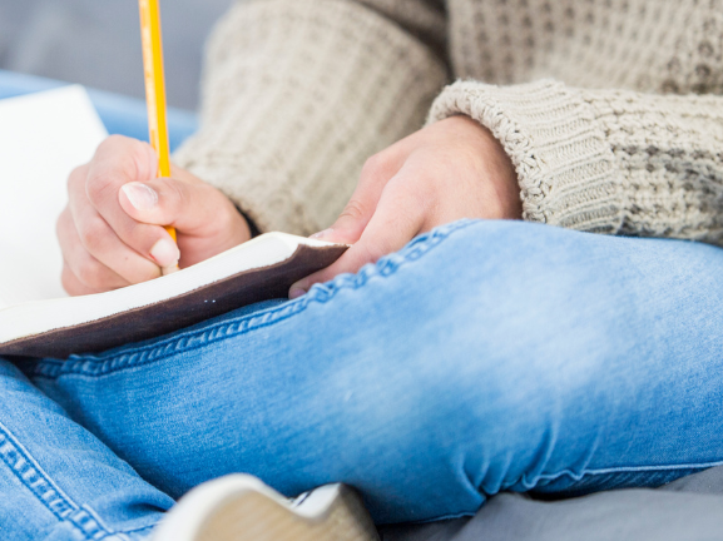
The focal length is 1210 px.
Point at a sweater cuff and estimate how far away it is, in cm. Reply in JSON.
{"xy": [548, 150], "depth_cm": 52.2}
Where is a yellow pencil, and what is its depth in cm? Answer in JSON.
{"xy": [153, 56], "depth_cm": 54.7}
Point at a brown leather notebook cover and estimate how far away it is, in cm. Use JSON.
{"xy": [125, 318], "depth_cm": 47.7}
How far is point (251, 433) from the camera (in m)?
0.477
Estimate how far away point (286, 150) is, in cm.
65.4
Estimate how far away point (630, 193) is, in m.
0.532
